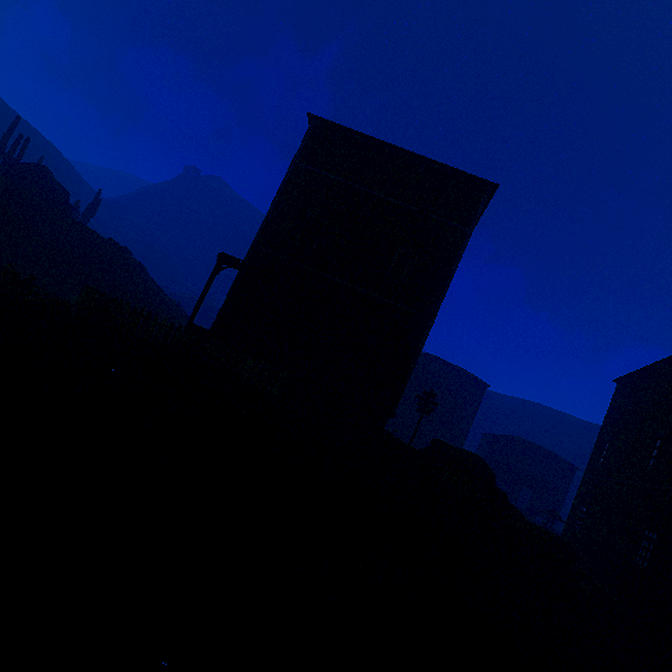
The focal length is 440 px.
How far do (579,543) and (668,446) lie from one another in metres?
7.74

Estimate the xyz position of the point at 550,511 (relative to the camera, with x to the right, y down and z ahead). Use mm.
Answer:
(16241, 13296, 32787)

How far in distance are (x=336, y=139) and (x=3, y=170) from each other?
29683 mm

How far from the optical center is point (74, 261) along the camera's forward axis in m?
29.2

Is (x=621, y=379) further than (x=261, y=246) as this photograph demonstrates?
Yes

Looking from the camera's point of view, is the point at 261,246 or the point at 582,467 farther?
the point at 582,467

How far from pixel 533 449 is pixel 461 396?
9647mm

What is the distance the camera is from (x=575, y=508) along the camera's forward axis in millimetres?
24732

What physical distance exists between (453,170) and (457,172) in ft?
0.81

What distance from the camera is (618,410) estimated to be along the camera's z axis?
24602 millimetres

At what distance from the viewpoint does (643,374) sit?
23.3 metres

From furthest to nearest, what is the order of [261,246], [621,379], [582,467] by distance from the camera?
[582,467], [621,379], [261,246]

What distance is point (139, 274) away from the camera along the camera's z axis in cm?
3556

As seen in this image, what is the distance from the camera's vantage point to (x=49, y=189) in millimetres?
35601

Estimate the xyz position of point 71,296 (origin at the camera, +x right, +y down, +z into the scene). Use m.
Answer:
(-15.54, -2.30, 26.48)

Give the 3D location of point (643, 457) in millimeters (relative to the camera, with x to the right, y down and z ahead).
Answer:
(13610, 5379, 19235)

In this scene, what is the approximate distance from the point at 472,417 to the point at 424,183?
31393mm

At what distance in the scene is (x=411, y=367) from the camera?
17.2 meters

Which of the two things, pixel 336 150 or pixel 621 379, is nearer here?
pixel 336 150

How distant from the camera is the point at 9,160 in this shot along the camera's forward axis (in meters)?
37.7

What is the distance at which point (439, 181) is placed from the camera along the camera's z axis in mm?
18622

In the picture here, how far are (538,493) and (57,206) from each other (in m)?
49.9

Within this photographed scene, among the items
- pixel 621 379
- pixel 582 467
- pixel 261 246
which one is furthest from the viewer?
pixel 582 467
